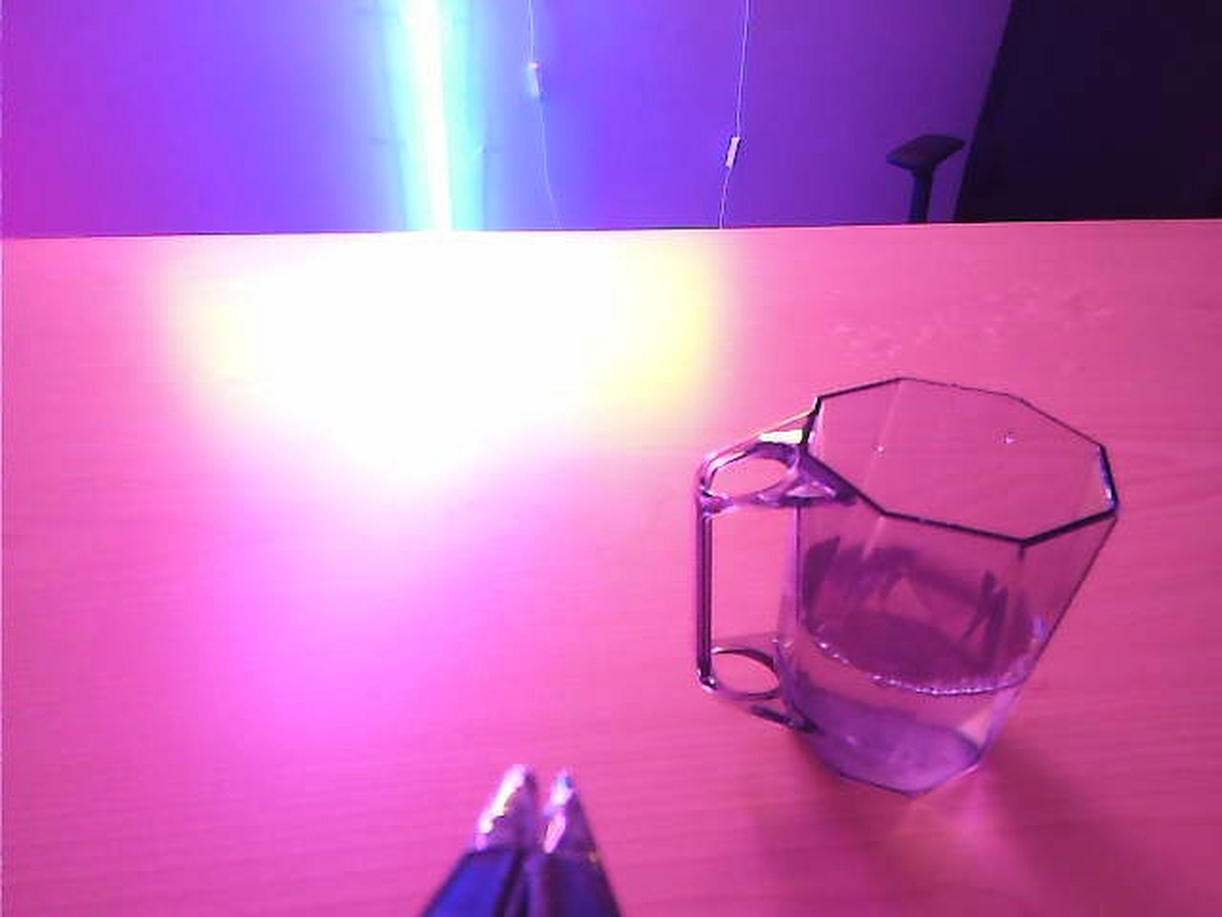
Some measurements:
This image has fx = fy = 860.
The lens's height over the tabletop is 22.3 centimetres.
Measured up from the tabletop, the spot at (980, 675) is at 5.7 centimetres.
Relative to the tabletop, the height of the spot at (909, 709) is 4.1 centimetres.
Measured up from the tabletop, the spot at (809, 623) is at 5.6 centimetres.
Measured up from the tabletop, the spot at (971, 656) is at 6.4 centimetres.
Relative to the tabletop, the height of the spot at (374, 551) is 0.0 centimetres.
